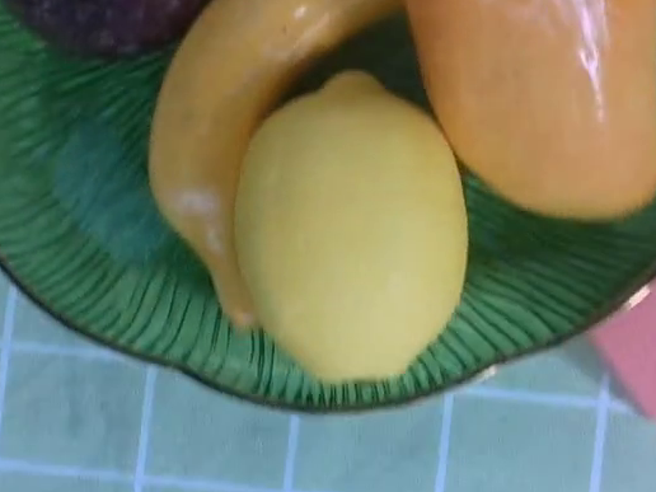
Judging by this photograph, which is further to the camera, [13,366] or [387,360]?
[13,366]

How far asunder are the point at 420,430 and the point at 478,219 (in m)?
0.068

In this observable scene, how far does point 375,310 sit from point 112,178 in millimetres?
103

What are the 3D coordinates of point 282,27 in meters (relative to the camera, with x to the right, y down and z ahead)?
(-0.012, -0.059, 0.319)

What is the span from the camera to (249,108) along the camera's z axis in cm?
32.5

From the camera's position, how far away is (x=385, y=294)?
12.15 inches

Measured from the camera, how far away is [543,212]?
1.060 ft

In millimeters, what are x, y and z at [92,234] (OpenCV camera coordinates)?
(-72, -3, 357)

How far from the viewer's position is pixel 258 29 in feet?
1.049

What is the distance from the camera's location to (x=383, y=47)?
347 millimetres

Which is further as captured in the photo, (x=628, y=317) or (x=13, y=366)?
(x=13, y=366)

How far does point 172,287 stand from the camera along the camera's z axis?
352 millimetres

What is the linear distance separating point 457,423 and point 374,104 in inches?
4.17

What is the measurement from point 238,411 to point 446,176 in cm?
10.8

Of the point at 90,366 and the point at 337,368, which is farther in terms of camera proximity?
the point at 90,366

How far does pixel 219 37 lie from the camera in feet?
1.061

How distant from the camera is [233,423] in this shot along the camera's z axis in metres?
0.364

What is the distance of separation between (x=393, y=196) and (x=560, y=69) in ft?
0.174

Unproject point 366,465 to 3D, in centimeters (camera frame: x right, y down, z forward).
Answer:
(1.2, 6.9, 35.7)

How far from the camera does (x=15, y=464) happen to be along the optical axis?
1.223 feet

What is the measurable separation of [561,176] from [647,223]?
36 millimetres
